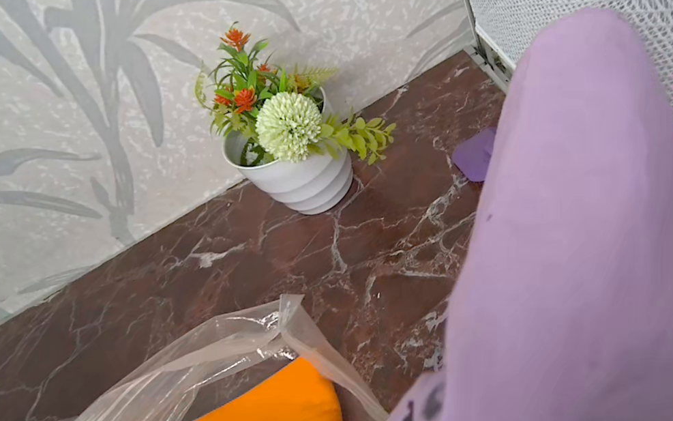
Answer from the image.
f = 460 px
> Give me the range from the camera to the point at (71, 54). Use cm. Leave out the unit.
58.5
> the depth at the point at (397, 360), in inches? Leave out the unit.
17.5
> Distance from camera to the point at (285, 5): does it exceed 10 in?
Yes.
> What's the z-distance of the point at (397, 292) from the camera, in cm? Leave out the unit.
48.5
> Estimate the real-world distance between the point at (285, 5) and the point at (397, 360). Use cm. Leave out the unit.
41.7
